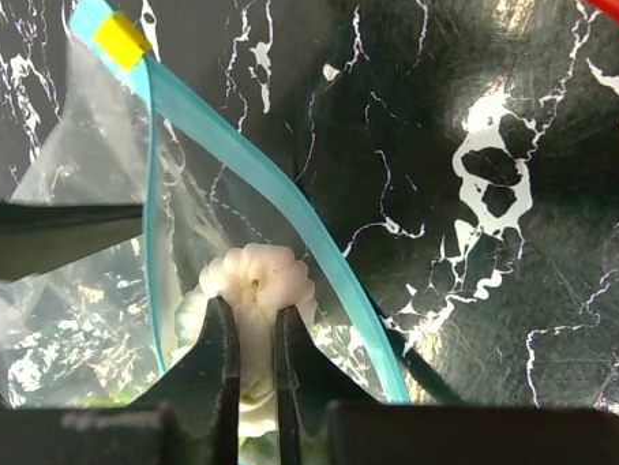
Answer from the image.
Seen from the camera, of the spot at x=518, y=225 and the spot at x=281, y=288 the further one is the spot at x=518, y=225.
The spot at x=83, y=250 is more remote from the camera than the spot at x=543, y=56 by 0.055m.
The distance from the spot at x=543, y=56 to the spot at x=367, y=126 is 0.059m.
By my estimate, the spot at x=367, y=126 is 0.184m from the camera.
The depth of the spot at x=22, y=44 is 0.307m.
